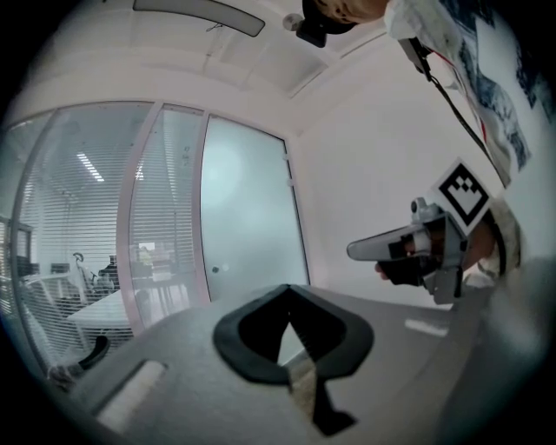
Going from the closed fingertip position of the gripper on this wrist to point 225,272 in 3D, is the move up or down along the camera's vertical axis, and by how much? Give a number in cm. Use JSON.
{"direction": "down", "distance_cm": 26.9}

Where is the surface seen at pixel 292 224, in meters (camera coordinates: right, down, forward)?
(0.093, 0.040, 1.171)

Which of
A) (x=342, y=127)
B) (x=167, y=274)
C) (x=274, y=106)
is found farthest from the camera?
(x=274, y=106)

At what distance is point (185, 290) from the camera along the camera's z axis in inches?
22.28

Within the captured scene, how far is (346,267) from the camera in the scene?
1107mm

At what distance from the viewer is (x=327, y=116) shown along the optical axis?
1236 millimetres

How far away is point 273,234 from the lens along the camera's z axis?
102.3cm

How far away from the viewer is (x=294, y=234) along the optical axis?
115.7cm

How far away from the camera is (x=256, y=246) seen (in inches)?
35.81

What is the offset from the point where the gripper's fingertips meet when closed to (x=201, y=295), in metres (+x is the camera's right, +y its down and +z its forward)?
(-0.462, 0.373, 0.497)

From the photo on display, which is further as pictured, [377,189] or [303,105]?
[303,105]

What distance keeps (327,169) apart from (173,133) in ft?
4.51

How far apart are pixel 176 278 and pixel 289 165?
1341 millimetres

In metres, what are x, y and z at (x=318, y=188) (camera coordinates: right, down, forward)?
(0.387, -0.343, 1.348)

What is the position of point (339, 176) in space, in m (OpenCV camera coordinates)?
(0.550, -0.426, 1.168)

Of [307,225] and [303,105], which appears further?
[303,105]

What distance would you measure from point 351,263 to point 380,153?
987 mm

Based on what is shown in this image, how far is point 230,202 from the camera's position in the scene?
86.3 centimetres

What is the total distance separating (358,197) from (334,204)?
235mm

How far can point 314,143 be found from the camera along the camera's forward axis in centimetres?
136.8

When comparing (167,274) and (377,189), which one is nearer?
(167,274)

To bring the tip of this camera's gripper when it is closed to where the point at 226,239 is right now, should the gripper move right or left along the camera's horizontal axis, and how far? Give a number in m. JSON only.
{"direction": "left", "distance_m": 0.362}

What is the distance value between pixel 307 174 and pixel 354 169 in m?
0.54

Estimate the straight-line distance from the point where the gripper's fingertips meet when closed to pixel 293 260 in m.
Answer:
1.02

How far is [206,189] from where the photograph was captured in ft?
2.54

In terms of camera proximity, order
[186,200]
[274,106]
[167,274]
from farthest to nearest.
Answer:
[274,106] → [186,200] → [167,274]

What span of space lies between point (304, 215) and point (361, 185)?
0.58 m
